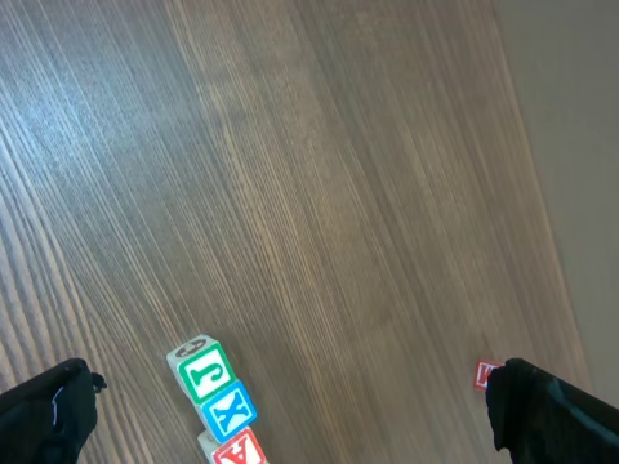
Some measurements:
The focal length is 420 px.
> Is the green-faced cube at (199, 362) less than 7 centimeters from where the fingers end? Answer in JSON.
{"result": false}
